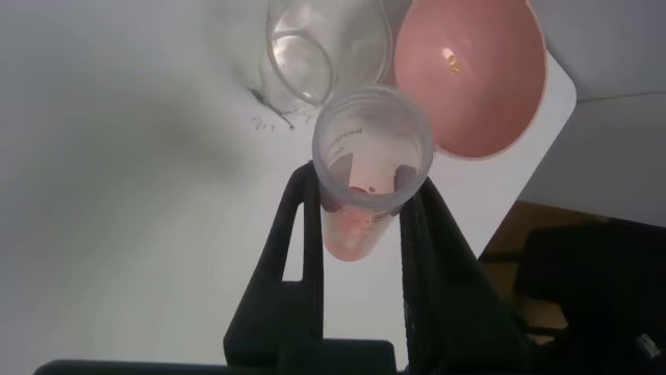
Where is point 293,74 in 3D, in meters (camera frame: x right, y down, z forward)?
(-0.033, -0.104, 0.300)

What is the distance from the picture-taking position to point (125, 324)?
28.8cm

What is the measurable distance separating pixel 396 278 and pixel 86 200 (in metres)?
0.295

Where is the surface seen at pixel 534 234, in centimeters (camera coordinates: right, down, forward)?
(57.3, 12.3, 94.4)

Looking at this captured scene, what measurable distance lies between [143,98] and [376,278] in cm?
27.2

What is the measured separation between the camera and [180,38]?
0.271 m

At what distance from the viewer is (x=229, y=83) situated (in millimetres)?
287

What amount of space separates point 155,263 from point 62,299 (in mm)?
74

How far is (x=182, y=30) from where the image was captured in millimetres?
271

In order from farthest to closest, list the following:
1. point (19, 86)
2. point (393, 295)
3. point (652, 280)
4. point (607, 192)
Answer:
point (652, 280), point (607, 192), point (393, 295), point (19, 86)

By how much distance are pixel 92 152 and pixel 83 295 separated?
0.118m

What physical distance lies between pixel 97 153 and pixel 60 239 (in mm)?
74

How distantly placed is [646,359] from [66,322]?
3.273ft

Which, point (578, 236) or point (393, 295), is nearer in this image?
point (393, 295)

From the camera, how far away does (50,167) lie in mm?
258

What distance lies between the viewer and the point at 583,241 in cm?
81.2

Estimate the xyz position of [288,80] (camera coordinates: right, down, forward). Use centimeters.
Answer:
(-3.7, -9.8, 30.0)

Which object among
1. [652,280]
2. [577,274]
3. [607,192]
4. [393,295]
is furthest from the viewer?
[577,274]

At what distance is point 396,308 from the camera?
36.7 cm

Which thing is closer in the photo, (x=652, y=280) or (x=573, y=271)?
(x=652, y=280)

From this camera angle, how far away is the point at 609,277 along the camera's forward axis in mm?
742

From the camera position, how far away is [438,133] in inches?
13.02
